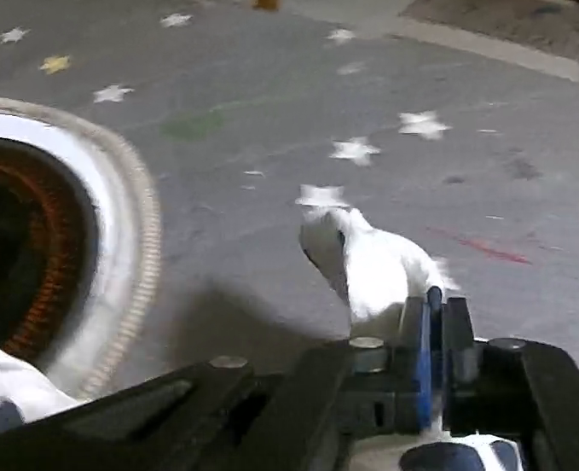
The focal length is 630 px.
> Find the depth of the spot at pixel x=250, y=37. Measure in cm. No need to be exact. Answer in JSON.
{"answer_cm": 48}
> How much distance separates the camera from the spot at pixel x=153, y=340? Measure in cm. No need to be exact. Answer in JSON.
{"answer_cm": 28}
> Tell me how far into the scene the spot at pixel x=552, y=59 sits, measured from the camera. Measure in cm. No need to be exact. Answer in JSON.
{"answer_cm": 174}
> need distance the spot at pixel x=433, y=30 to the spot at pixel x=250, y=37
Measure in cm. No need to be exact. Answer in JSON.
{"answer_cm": 155}
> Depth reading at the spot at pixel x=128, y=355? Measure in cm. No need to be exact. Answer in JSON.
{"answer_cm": 27}
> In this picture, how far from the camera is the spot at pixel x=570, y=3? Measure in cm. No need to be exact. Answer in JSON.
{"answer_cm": 202}
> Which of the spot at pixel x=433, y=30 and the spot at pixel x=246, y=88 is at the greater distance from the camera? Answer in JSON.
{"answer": "spot at pixel x=433, y=30"}
